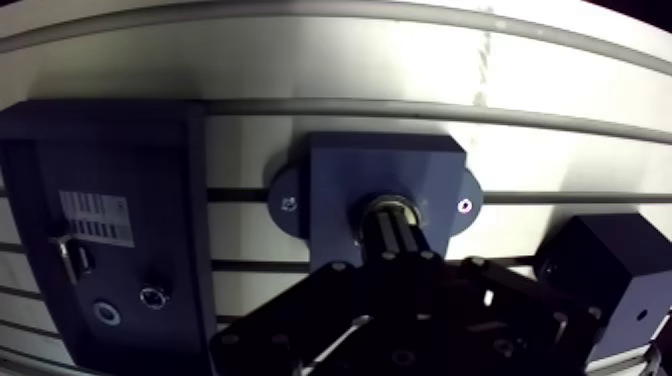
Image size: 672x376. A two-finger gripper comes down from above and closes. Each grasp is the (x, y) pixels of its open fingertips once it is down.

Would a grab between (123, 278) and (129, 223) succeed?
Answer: No

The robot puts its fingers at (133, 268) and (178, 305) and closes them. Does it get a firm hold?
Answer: Yes

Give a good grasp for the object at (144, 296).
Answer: [[129, 275], [185, 300]]

